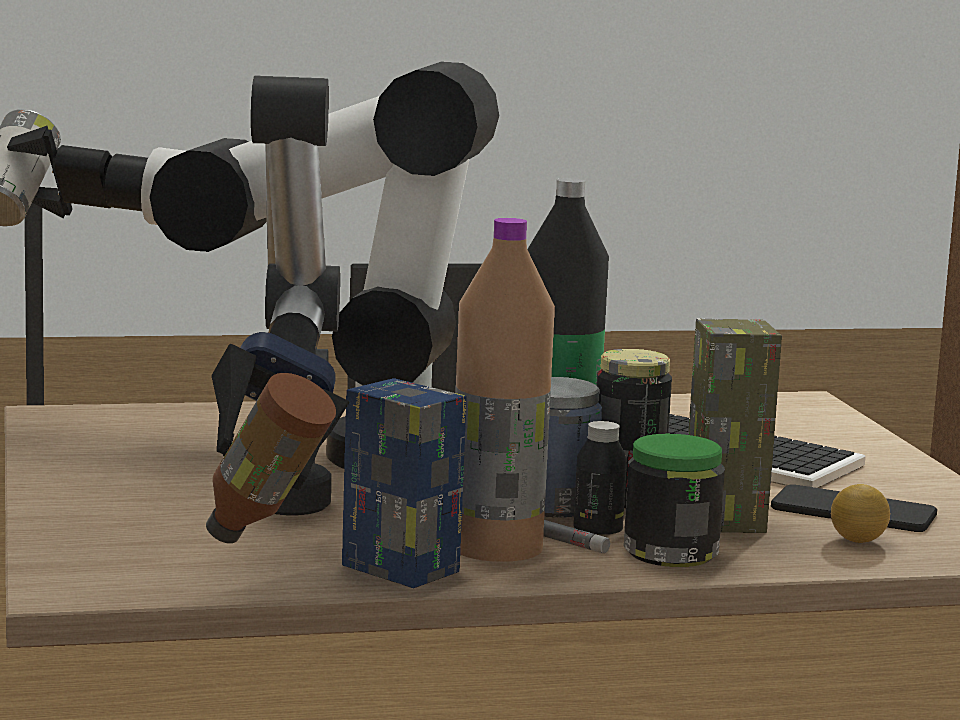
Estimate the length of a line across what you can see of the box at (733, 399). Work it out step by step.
Actual size ≈ 20.9 cm
Edge pixels: (725, 532), (739, 319)
Size in the image = √((739 − 725)² + (532 − 319)²) = 213 px
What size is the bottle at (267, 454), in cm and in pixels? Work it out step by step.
Actual size ≈ 15.4 cm
Edge pixels: (217, 539), (311, 382)
Size in the image = √((311 − 217)² + (539 − 382)²) = 183 px
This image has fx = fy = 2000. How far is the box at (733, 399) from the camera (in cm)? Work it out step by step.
Distance from the camera = focal length × actual size ÷ size in the image = 2000 × 20.9 ÷ 213 = 196.2 cm
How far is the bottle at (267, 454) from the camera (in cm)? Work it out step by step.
Distance from the camera = focal length × actual size ÷ size in the image = 2000 × 15.4 ÷ 183 = 168.3 cm
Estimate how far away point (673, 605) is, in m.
1.800
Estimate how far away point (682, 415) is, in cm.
239.8
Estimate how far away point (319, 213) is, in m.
1.813
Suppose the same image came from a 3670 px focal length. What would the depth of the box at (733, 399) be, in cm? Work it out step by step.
Distance from the camera = focal length × actual size ÷ size in the image = 3670 × 20.9 ÷ 213 = 360.1 cm
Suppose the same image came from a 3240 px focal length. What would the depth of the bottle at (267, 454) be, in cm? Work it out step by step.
Distance from the camera = focal length × actual size ÷ size in the image = 3240 × 15.4 ÷ 183 = 272.7 cm
